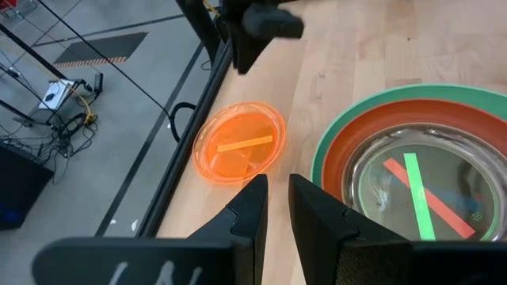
What's the orange plate @ x=238, y=143's width?
16.1cm

Can you measure the green plate @ x=479, y=98 to the orange plate @ x=238, y=143?
31.8cm

So which is further, the green plate @ x=479, y=98 or the orange plate @ x=238, y=143?
The orange plate

